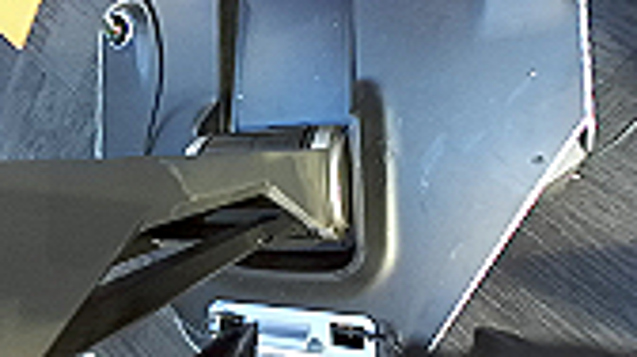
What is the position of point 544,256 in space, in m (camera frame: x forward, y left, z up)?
(0.558, -0.398, -0.127)

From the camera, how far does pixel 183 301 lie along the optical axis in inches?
18.36

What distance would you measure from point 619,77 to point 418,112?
0.383 m

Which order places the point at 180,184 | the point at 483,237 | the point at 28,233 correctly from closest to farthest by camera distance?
the point at 28,233
the point at 180,184
the point at 483,237

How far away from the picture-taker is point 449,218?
362mm

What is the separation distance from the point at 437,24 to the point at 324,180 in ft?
0.738

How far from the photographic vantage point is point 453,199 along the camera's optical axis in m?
0.362

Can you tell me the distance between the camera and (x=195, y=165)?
0.573 feet

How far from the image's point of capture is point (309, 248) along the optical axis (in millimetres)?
439

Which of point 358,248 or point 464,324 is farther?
point 464,324

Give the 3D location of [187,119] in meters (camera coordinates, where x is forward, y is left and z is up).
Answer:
(0.475, 0.175, 0.089)

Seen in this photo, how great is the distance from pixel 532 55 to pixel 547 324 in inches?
18.67

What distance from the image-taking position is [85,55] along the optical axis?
878 millimetres

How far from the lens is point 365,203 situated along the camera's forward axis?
388mm

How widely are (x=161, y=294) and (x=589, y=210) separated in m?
0.644

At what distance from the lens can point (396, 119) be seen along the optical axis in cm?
38.2

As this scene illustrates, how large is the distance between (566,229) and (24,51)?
1383mm

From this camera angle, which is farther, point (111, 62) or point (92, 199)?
point (111, 62)

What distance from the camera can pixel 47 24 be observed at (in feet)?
2.961

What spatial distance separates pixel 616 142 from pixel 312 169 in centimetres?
52.2

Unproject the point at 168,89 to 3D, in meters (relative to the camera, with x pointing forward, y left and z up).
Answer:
(0.491, 0.209, 0.137)

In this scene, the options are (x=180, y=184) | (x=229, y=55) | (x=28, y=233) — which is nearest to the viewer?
(x=28, y=233)
